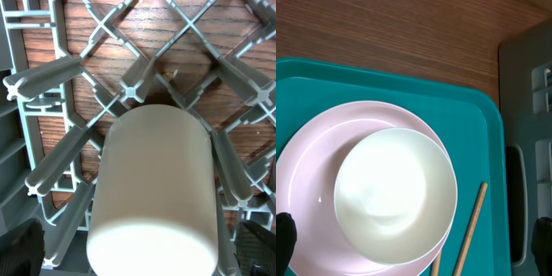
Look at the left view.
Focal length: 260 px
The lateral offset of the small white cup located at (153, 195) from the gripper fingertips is 0.6 centimetres to the right.
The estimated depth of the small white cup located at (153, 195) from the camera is 10.7 centimetres.
